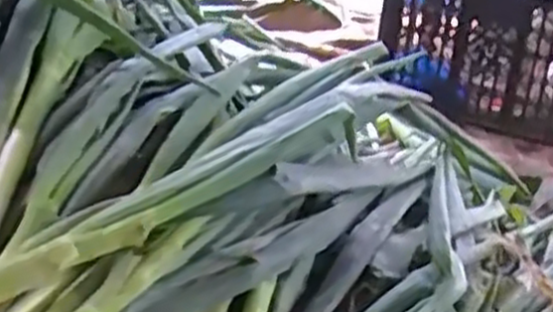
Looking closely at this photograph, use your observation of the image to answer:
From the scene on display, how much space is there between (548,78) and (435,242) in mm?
811

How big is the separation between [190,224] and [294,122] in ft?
0.494

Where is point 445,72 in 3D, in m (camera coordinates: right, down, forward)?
(0.342, -0.170, 1.573)

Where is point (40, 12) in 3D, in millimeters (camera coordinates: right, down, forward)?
(-231, -141, 786)

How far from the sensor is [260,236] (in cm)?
70.9

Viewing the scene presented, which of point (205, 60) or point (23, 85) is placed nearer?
point (23, 85)

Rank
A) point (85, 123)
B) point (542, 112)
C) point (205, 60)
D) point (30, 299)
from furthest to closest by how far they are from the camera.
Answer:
point (542, 112) > point (205, 60) > point (85, 123) > point (30, 299)

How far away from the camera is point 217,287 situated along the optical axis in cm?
66.8

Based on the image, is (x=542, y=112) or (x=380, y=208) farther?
(x=542, y=112)

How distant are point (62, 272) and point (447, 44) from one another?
113.6 centimetres

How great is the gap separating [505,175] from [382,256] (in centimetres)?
54.7

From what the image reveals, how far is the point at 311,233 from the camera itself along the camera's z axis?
755 millimetres

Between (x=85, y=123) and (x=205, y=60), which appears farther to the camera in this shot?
(x=205, y=60)

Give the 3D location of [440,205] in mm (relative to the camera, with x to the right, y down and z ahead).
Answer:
(178, 54, 847)

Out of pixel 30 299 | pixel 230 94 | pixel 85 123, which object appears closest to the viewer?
pixel 30 299

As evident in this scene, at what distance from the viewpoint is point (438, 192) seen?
88.4 cm

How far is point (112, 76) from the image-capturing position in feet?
2.590

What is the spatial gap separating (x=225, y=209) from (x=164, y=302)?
3.68 inches

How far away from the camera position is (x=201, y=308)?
25.79 inches

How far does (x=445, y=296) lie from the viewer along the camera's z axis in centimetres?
69.1

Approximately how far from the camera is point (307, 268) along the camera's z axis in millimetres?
742

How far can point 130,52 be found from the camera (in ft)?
2.737

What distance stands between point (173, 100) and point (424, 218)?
297mm
